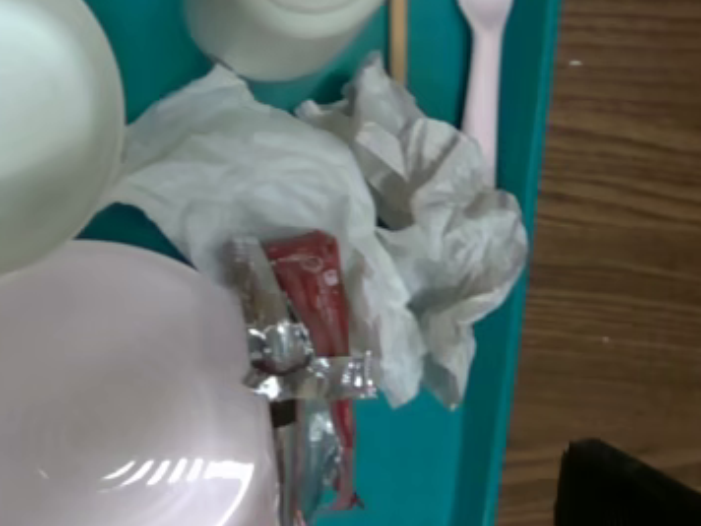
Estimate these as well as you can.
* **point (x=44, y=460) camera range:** 0.277 m
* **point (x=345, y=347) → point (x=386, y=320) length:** 0.020 m
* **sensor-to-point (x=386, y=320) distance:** 0.260 m
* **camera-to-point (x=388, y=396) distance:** 0.282 m
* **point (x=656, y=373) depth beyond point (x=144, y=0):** 0.101 m
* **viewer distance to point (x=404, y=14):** 0.275 m
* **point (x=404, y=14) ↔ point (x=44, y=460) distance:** 0.254 m
